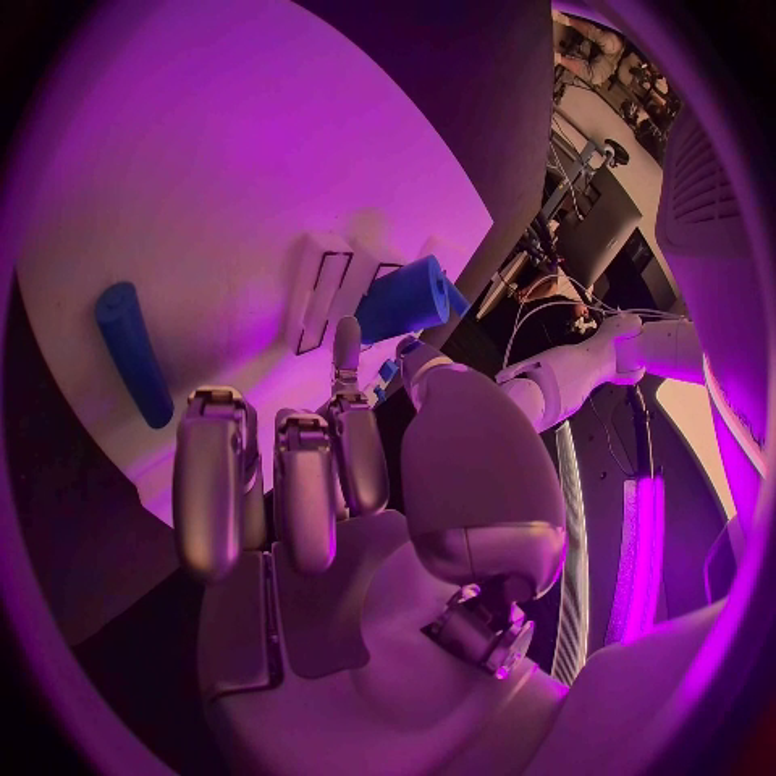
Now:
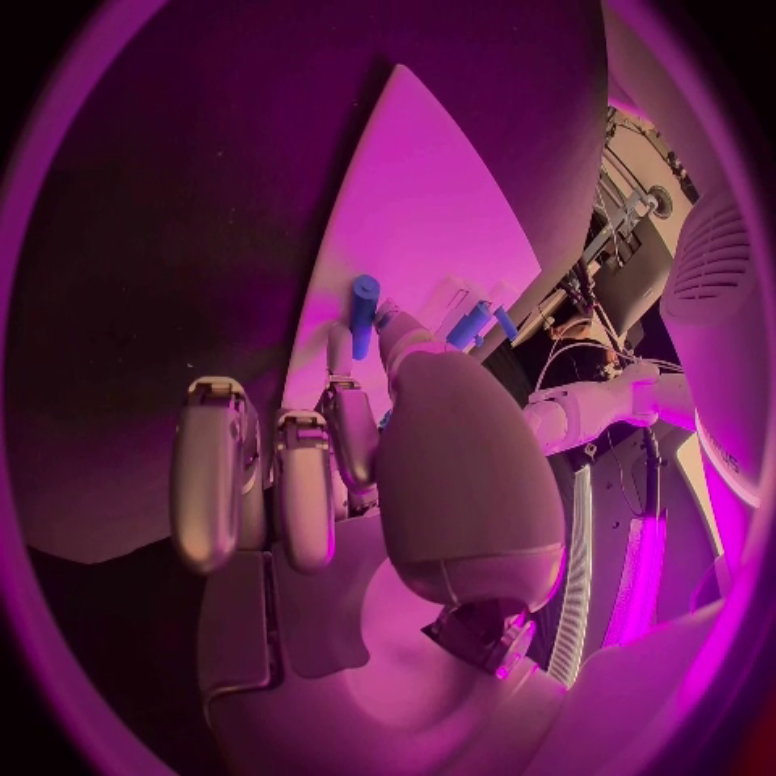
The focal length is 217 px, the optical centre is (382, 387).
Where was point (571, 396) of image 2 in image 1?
[545, 367]
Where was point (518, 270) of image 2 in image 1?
[458, 220]
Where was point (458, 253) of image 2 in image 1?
[308, 188]
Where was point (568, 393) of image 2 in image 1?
[541, 364]
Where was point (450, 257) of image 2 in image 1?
[292, 201]
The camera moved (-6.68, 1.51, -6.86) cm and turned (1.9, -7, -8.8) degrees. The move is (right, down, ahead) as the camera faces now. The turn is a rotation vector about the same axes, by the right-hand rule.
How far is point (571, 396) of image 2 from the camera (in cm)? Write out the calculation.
In image 1: (545, 367)
Lens distortion: too large to triangulate
Estimated depth ≈ 34.7 cm
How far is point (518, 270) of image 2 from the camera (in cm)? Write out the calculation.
In image 1: (458, 220)
Lens distortion: too large to triangulate
Estimated depth ≈ 24.0 cm
